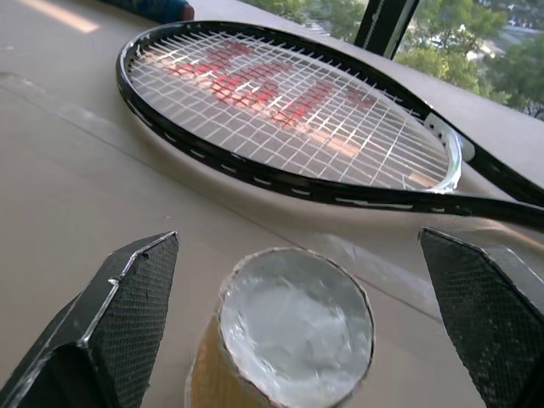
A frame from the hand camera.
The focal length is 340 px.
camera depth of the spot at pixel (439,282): 3.6 inches
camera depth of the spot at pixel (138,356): 2.8 inches
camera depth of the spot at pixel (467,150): 12.0 inches
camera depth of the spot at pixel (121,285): 2.7 inches
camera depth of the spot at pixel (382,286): 7.8 inches
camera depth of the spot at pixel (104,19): 15.3 inches
